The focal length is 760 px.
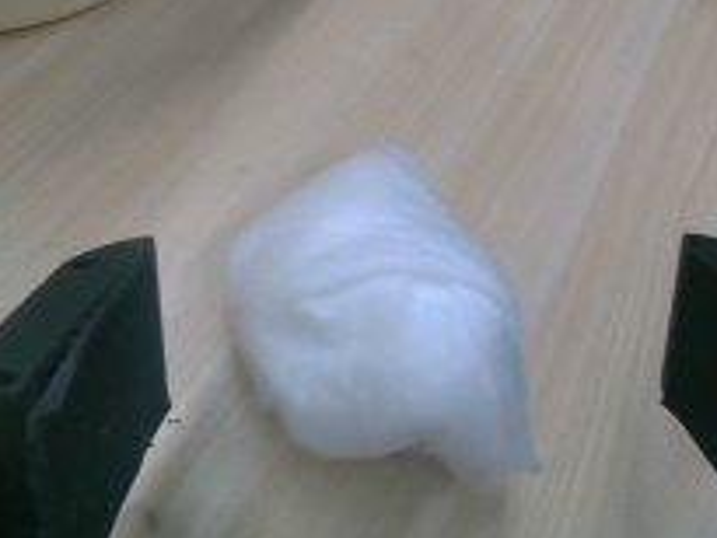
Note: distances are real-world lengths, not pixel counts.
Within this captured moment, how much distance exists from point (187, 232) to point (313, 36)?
0.07m

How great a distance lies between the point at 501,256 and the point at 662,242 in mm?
41

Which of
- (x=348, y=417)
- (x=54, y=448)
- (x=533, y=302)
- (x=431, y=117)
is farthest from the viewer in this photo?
(x=431, y=117)

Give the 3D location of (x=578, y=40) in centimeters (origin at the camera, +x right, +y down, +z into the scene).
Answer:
(6.0, -6.3, 20.7)

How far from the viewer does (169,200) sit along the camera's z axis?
0.15m

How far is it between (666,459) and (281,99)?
110 mm

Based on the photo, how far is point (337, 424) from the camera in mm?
115

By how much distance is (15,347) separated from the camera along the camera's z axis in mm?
71

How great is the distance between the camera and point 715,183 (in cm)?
19.0

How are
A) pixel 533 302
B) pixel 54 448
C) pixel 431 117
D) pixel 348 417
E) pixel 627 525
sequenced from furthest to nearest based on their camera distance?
pixel 431 117, pixel 533 302, pixel 627 525, pixel 348 417, pixel 54 448

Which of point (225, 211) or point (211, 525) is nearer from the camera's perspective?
point (211, 525)

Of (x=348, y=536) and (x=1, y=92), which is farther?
(x=1, y=92)

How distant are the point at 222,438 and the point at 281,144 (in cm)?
6.7

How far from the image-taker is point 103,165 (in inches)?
6.02

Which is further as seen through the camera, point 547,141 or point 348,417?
point 547,141

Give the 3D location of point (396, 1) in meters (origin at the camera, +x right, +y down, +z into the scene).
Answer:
(0.010, -0.071, 0.200)

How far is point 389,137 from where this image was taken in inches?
6.84

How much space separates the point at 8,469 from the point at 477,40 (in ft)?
0.54

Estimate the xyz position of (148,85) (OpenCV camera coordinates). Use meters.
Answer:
(-0.047, -0.041, 0.166)

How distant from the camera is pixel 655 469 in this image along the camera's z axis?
0.15 metres

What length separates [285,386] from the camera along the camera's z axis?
0.12m

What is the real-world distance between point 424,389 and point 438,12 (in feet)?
0.41

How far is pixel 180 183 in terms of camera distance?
155mm
